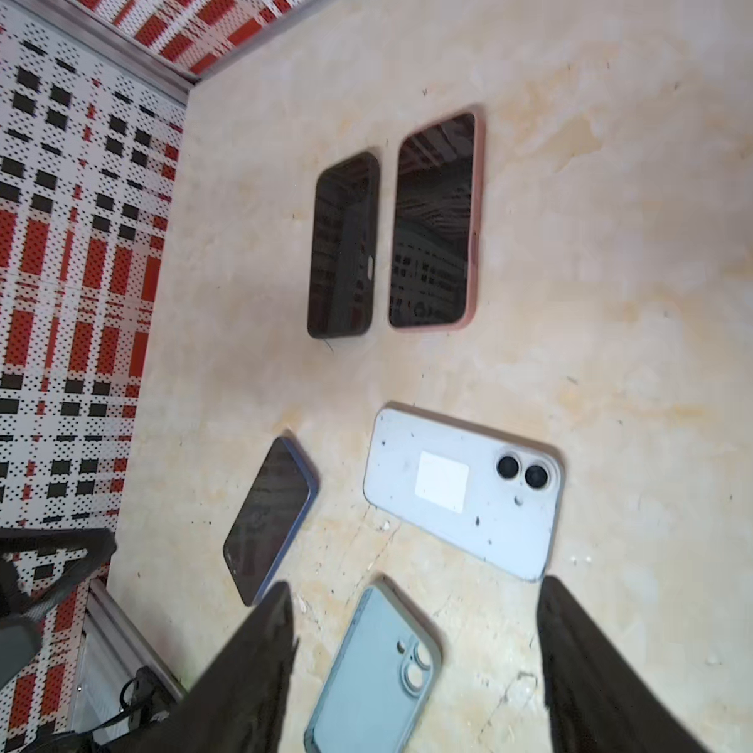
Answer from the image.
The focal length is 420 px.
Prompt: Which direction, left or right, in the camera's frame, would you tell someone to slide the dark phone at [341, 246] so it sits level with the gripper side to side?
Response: right

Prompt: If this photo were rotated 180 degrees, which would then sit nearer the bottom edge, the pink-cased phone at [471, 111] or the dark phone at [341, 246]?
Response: the pink-cased phone

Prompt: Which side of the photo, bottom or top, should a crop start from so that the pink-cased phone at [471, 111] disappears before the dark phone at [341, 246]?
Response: top

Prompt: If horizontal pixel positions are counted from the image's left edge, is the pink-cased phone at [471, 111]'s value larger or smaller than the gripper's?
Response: larger

